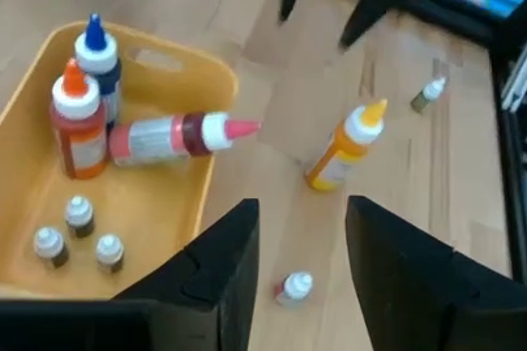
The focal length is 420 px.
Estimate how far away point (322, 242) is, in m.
0.373
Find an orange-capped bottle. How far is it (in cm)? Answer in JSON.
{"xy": [77, 124], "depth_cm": 27.5}
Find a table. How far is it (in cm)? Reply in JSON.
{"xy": [274, 50], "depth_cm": 48.6}
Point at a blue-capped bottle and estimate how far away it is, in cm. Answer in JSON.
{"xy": [95, 58], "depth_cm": 28.7}
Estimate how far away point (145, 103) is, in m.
0.382
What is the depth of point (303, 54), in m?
0.496
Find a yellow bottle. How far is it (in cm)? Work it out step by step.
Pixel: (346, 148)
Edge pixels: (333, 133), (365, 155)
Size in the image = sqrt((365 - 333)^2 + (155 - 133)^2) = 39 px
Physical size: about 3.2 cm
Distance = focal length * physical size / size in the image = 420 * 3.2 / 39 = 34.5 cm
